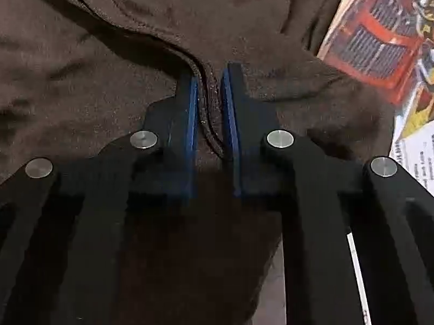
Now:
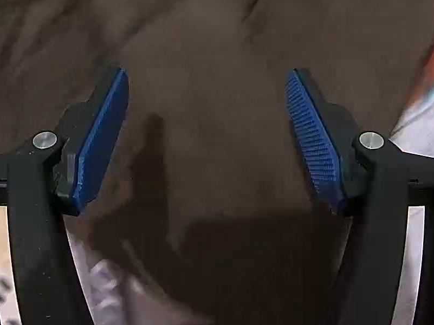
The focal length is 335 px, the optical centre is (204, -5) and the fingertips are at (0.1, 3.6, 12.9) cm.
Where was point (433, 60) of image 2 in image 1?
[397, 79]
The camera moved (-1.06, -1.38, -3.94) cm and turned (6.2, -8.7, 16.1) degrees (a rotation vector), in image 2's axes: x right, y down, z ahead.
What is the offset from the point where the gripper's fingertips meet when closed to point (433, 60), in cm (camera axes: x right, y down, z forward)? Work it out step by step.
Same point in image 1: (397, 79)
Lens distortion: too large to triangulate
Estimated depth ≈ 16.0 cm
Right of the camera ≈ 13.4 cm
Down from the camera ≈ 3.8 cm
From the fingertips = (right, down, depth) − fingertips = (13.4, 3.8, 16.0) − (0.1, 3.6, 12.9) = (13.3, 0.2, 3.1) cm
Would the fingertips close on that exact spot? no
